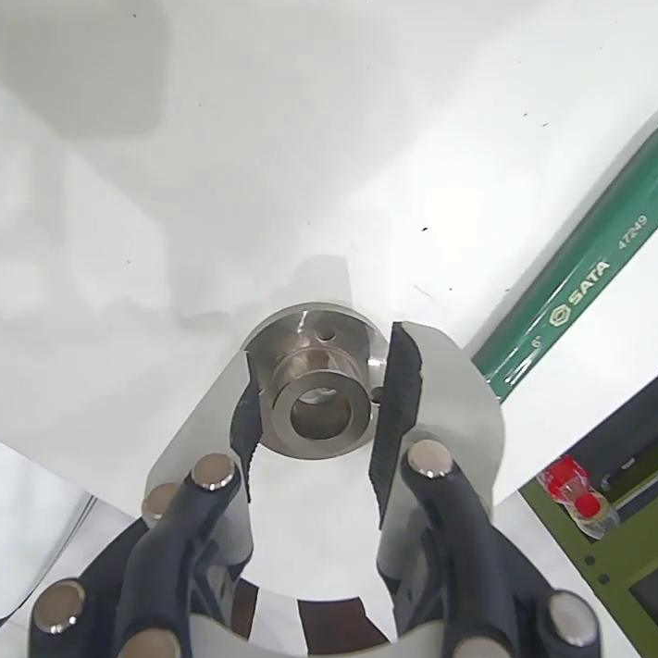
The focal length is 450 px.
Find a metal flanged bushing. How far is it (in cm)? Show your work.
Position in the image: (320, 358)
Endpoints: (309, 305), (335, 455)
Size in pixels = sqrt((335 - 309)**2 + (455 - 305)**2) = 152 px
Actual size ~ 4.3 cm
Depth = focal length * actual size / size in pixels = 450 * 4.3 / 152 = 12.7 cm
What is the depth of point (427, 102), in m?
0.124
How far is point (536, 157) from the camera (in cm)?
13.3
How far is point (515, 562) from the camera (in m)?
0.073
